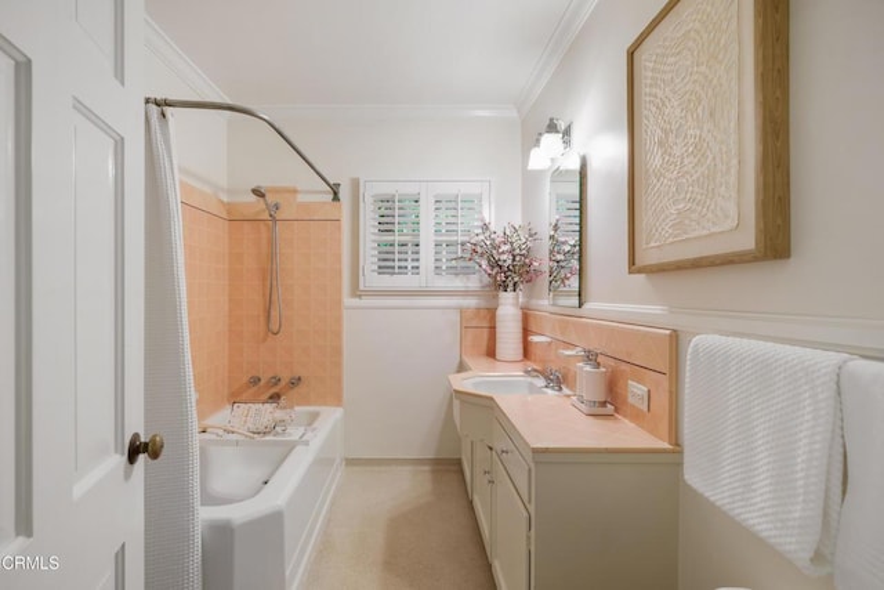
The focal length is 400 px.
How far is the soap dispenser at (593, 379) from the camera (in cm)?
149.4
